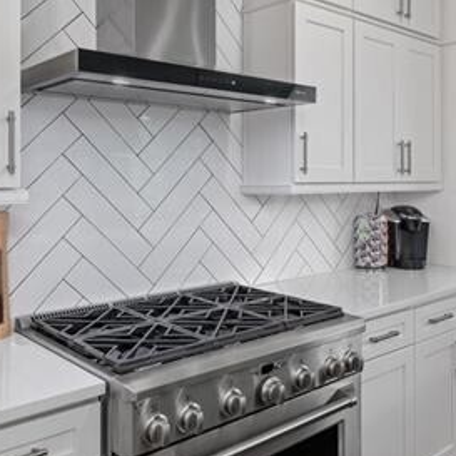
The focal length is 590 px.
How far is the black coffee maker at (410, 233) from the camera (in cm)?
308.2
